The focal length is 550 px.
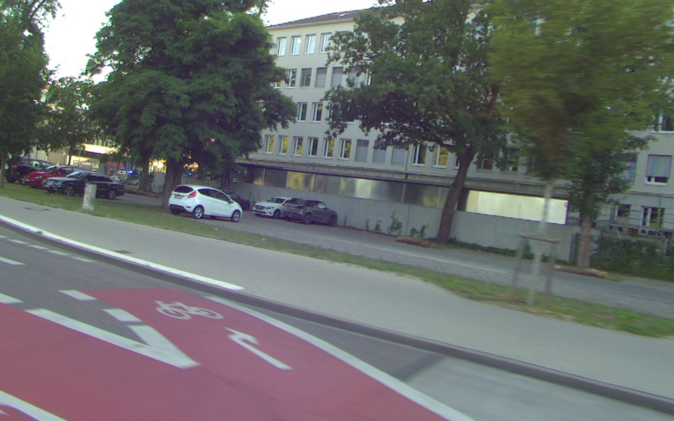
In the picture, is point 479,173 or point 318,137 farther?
point 318,137

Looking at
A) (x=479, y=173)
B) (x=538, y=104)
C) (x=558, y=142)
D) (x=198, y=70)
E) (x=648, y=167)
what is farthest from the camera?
(x=479, y=173)

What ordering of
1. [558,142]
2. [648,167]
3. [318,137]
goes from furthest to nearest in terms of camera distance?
1. [318,137]
2. [648,167]
3. [558,142]

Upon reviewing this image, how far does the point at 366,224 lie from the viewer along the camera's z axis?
122 feet

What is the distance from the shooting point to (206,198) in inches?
947

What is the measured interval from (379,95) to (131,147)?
12.3 meters

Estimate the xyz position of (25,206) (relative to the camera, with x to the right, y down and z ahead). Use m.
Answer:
(-10.16, -0.12, 16.70)

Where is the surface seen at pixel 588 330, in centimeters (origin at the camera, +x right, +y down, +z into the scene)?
(397, 184, 936)

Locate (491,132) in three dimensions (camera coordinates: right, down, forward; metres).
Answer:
(8.27, -4.13, 30.92)

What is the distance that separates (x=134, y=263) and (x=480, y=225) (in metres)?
26.6

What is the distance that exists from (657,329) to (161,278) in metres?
8.55

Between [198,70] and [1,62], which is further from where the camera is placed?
[198,70]

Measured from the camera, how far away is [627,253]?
29500 millimetres

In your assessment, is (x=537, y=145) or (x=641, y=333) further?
(x=537, y=145)

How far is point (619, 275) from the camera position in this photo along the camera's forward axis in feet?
92.6

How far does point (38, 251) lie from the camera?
970 cm

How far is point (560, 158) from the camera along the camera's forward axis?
10150 millimetres

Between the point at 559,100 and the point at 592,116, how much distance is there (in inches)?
59.3

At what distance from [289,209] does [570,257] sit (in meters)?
16.1

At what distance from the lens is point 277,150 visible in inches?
2125

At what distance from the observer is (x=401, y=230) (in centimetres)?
3587

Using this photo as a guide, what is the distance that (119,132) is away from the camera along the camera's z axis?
23.9 metres

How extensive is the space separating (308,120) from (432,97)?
26.6m
